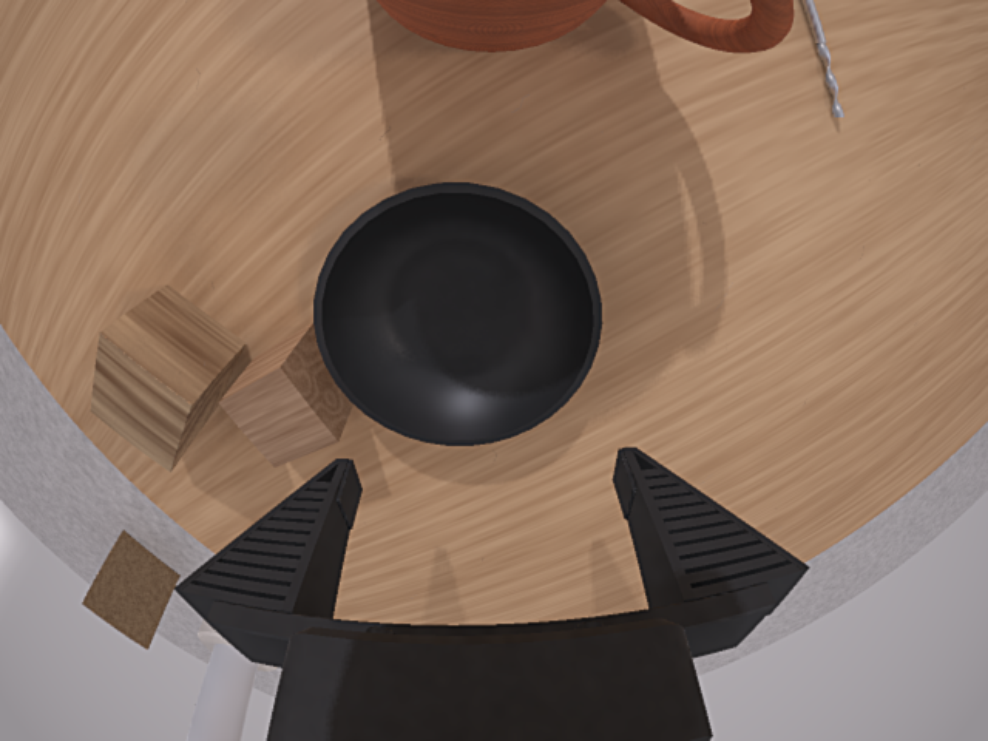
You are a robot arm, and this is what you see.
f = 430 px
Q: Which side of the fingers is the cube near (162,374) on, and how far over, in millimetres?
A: left 115 mm
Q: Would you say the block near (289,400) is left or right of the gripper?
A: left
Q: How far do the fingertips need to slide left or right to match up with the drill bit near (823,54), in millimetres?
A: right 133 mm
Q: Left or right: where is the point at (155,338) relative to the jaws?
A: left
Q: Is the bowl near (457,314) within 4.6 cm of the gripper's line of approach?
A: yes
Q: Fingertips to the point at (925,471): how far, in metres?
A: 0.418 m
